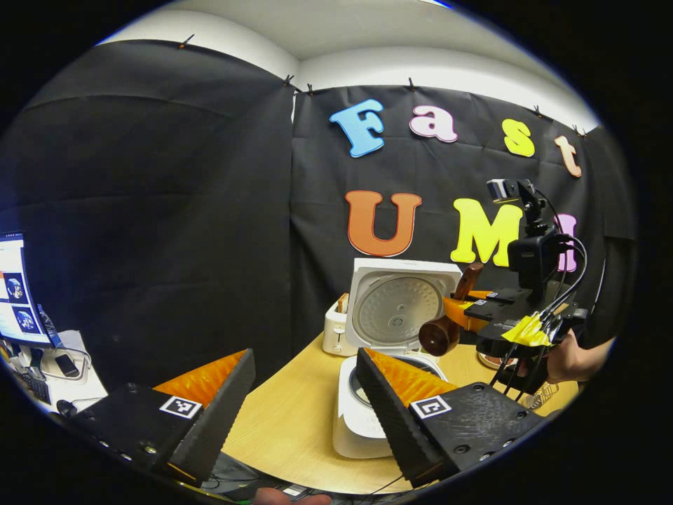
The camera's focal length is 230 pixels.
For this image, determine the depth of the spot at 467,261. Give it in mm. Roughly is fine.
Depth: 806 millimetres.
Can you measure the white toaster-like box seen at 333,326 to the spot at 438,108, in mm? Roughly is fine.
Roughly 1128 millimetres.
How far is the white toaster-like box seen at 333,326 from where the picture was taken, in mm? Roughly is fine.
That's 641 millimetres.
